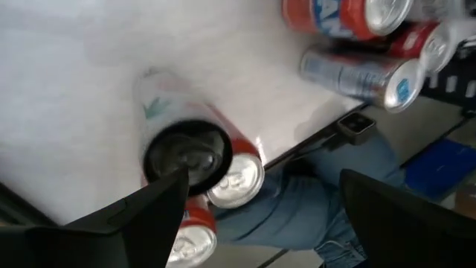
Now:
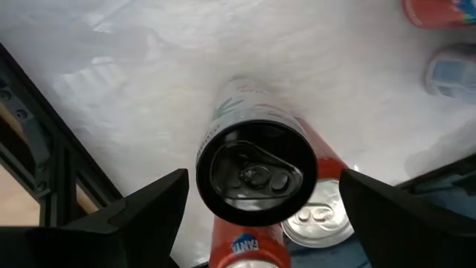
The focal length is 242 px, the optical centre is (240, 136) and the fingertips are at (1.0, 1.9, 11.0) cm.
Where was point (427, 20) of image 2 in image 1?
[297, 27]
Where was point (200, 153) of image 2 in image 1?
[145, 148]
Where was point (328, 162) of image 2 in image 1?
[238, 142]
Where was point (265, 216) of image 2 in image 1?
[198, 187]
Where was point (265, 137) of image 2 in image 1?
[195, 131]
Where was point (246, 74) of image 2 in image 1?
[161, 68]
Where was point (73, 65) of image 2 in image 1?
out of view
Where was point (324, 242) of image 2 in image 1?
[240, 202]
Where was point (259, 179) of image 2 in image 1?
[192, 162]
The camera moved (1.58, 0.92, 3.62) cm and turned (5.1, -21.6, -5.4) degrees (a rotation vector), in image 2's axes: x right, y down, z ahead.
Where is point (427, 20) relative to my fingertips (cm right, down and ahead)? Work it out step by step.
Same point in image 1: (297, 27)
Lens distortion: small
Without the rotation = (297, 27) rotated by (-5.1, 21.6, 5.4) degrees = (415, 46)
Shift in y = 46 − 20 = 26 px
Pixels from centre = 46 − 136 = -90 px
Depth = (focal length × move down − pixels from centre × move ahead) / shift = (242 × 0.92 − (-90) × 3.62) / 26 = (222.64 − (-325.8)) / 26 = 548.44 / 26 = 21.1 cm
Right of the camera ≈ 16.6 cm
Down from the camera ≈ -10.3 cm
Offset = (right, down, depth) − fingertips = (16.6, -10.3, 21.1) − (1.0, 1.9, 11.0) = (15.6, -12.2, 10.1) cm
Would closing now pinch that exact spot? no
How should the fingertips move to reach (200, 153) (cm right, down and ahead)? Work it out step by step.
Same point in image 1: (145, 148)
Lens distortion: small
Without the rotation = (145, 148) rotated by (-5.1, 21.6, 5.4) degrees = (239, 164)
Shift in x = 239 − 200 = 39 px
Pixels from centre = 239 − 240 = -1 px
Depth = (focal length × move right − pixels from centre × move ahead) / shift = (242 × 1.58 − (-1) × 3.62) / 39 = (382.36 − (-3.62)) / 39 = 385.98 / 39 = 9.9 cm
Right of the camera = (x − centre x) × depth / focal length = (200 − 240) × 9.9 / 242 = -1.6 cm
Down from the camera = (y − centre y) × depth / focal length = (153 − 136) × 9.9 / 242 = 0.7 cm
Offset = (right, down, depth) − fingertips = (-1.6, 0.7, 9.9) − (1.0, 1.9, 11.0) = (-2.6, -1.2, -1.1) cm
Would closing now pinch that exact spot? maybe
